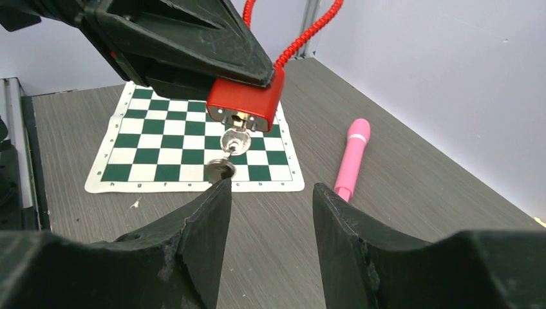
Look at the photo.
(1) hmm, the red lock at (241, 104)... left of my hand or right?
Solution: Left, I think.
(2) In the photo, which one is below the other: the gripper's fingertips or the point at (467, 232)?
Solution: The point at (467, 232) appears below the gripper's fingertips in the photo.
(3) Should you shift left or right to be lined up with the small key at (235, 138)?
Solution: Left, judging by the image.
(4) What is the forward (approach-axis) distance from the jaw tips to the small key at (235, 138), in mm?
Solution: Estimated 14mm.
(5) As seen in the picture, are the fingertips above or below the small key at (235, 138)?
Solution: In the picture, the fingertips are below the small key at (235, 138).
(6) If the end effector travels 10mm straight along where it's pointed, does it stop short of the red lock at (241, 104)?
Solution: yes
